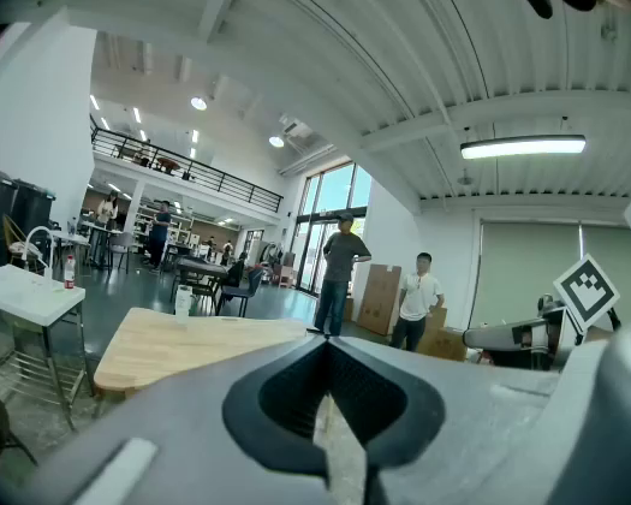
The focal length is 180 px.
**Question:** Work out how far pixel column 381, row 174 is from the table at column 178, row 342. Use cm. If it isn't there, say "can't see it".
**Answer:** Around 256 cm

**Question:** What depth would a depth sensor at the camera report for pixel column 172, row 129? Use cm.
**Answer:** Around 434 cm

